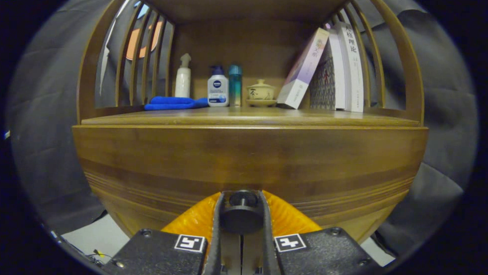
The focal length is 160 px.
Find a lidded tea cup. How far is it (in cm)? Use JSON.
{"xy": [261, 93], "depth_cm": 40.8}
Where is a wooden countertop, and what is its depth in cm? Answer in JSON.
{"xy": [249, 119], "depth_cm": 13.4}
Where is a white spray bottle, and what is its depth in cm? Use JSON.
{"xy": [182, 77], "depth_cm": 45.3}
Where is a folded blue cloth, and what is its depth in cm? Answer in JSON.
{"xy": [172, 103], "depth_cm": 35.7}
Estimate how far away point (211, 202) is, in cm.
11.9
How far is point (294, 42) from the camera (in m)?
0.442
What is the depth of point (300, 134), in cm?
13.0
